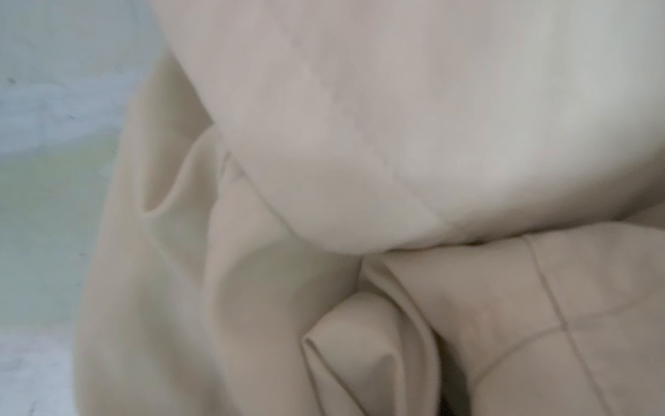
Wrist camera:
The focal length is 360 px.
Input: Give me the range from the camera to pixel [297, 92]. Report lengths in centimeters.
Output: approximately 6.5 cm
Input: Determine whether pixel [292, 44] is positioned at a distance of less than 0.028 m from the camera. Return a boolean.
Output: false
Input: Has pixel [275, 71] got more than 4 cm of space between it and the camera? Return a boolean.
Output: true
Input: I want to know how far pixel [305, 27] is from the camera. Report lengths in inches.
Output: approximately 2.5 in
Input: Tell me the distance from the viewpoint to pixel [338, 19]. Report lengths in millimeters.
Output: approximately 62 mm
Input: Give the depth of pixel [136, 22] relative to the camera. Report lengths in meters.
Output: approximately 0.131 m
